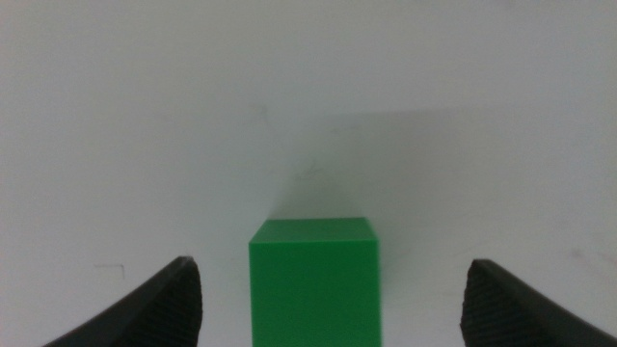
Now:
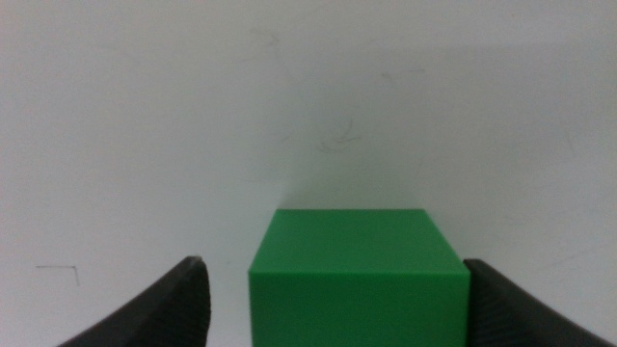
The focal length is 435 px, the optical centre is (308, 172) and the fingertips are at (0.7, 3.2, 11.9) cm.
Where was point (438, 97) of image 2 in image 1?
[369, 144]
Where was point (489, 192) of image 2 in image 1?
[408, 204]
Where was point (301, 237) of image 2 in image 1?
[282, 231]
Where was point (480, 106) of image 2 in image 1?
[397, 149]
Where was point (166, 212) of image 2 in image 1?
[189, 223]
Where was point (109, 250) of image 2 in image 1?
[147, 252]
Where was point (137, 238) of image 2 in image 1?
[168, 243]
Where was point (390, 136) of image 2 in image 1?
[340, 169]
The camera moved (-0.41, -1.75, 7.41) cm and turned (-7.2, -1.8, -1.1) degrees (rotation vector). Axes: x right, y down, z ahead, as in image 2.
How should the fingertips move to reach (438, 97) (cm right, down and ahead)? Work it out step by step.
In image 1: (369, 144)
Lens distortion: small
With the camera's turn undone = (369, 144) rotated by (7.2, 1.8, 1.1) degrees = (385, 89)
Disparity in x = 385 - 438 = -53 px
Pixels from centre = 385 - 308 = 77 px
Depth = (focal length * move right - pixels from centre * move ahead) / disparity = (435 * (-0.41) - 77 * 7.41) / (-53) = (-178.35 - 570.57) / (-53) = -748.92 / (-53) = 14.1 cm
Right of the camera = (x - centre x) * depth / focal length = (438 - 308) * 14.1 / 435 = 4.2 cm
Down from the camera = (y - centre y) * depth / focal length = (97 - 172) * 14.1 / 435 = -2.4 cm
Offset = (right, down, depth) - fingertips = (4.2, -2.4, 14.1) - (0.7, 3.2, 11.9) = (3.5, -5.6, 2.2) cm
Between the fingers? no
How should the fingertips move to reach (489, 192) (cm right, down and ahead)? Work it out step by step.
In image 1: (408, 204)
Lens distortion: small
With the camera's turn undone = (408, 204) rotated by (7.2, 1.8, 1.1) degrees = (422, 151)
Disparity in x = 422 - 489 = -67 px
Pixels from centre = 422 - 308 = 114 px
Depth = (focal length * move right - pixels from centre * move ahead) / disparity = (435 * (-0.41) - 114 * 7.41) / (-67) = (-178.35 - 844.74) / (-67) = -1023.09 / (-67) = 15.3 cm
Right of the camera = (x - centre x) * depth / focal length = (489 - 308) * 15.3 / 435 = 6.4 cm
Down from the camera = (y - centre y) * depth / focal length = (192 - 172) * 15.3 / 435 = 0.7 cm
Offset = (right, down, depth) - fingertips = (6.4, 0.7, 15.3) - (0.7, 3.2, 11.9) = (5.7, -2.5, 3.4) cm
Between the fingers? no
